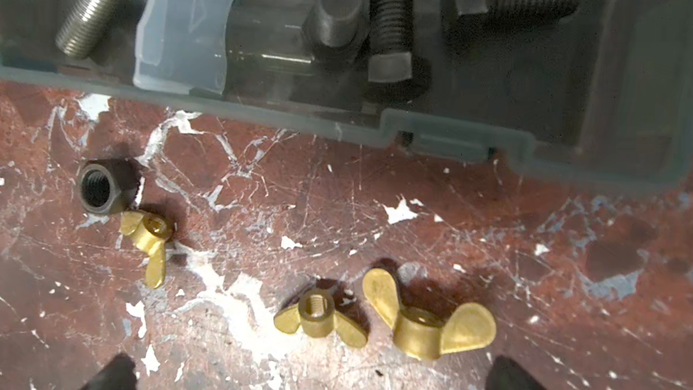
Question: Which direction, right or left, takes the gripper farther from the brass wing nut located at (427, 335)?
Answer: left

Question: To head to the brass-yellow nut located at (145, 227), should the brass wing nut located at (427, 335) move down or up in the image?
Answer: up

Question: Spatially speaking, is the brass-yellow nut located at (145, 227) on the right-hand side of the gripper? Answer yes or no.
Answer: no

